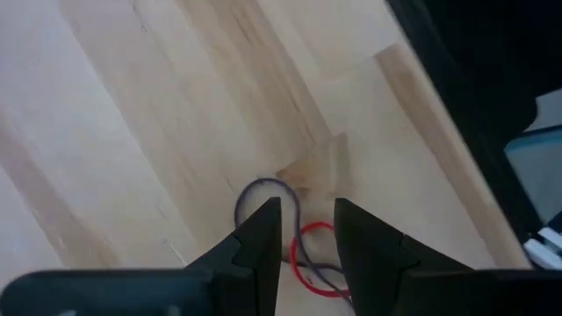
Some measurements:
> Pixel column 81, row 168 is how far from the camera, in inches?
4.5
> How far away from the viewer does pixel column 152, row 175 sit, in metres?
0.119
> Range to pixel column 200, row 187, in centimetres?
12.2
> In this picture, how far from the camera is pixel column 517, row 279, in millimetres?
34
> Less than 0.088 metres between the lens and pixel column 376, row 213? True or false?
false
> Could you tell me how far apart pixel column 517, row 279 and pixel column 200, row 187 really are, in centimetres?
10.9
